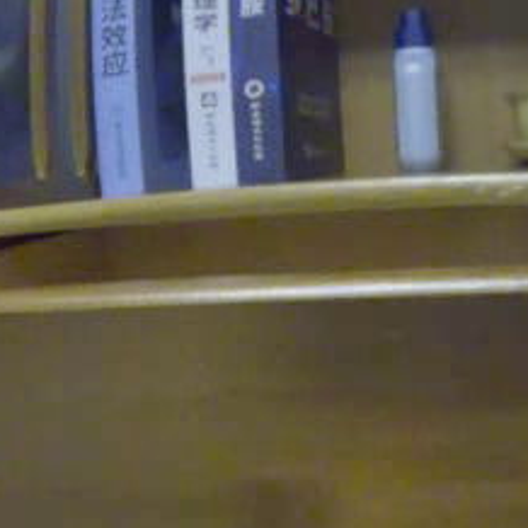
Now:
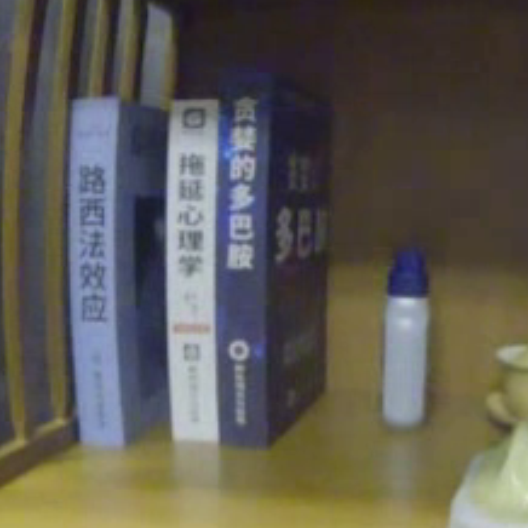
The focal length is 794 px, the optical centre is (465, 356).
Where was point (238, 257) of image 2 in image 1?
[250, 7]
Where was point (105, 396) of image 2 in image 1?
[125, 146]
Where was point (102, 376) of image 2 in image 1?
[123, 128]
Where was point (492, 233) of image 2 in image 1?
[492, 13]
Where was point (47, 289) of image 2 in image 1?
[73, 56]
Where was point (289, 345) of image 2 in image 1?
[303, 98]
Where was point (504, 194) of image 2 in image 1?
out of view
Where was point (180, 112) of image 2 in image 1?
out of view
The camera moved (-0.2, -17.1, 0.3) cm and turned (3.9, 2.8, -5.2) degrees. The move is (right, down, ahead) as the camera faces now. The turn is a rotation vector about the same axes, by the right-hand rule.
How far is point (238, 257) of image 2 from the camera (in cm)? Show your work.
Same point in image 1: (250, 7)
Lens distortion: too large to triangulate
Depth ≈ 47.3 cm
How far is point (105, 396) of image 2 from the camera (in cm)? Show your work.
Same point in image 1: (125, 146)
Lens distortion: too large to triangulate
Depth ≈ 46.6 cm
